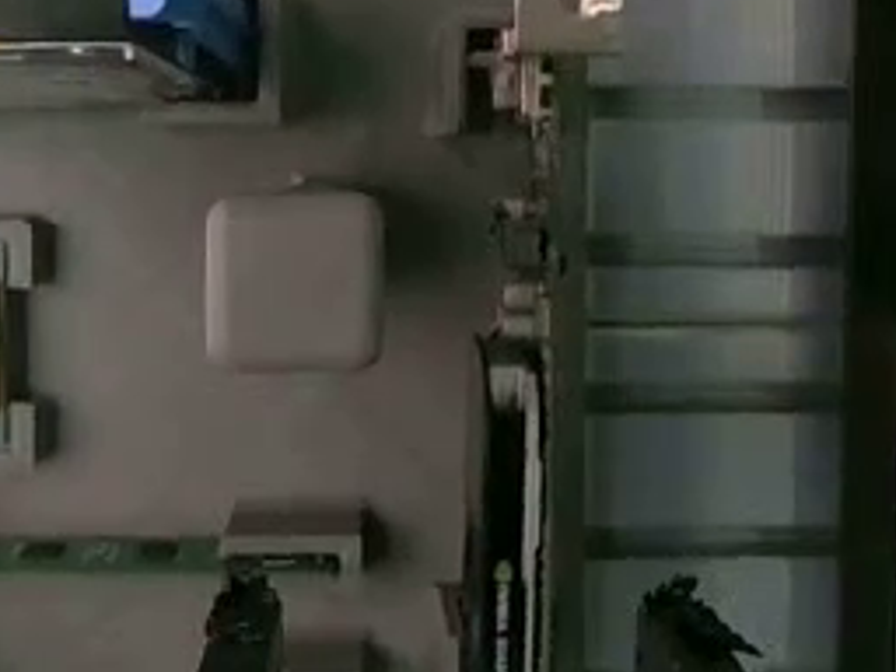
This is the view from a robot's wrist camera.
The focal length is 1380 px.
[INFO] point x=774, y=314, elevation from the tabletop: 0.0 cm
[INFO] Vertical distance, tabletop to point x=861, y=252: 1.6 cm
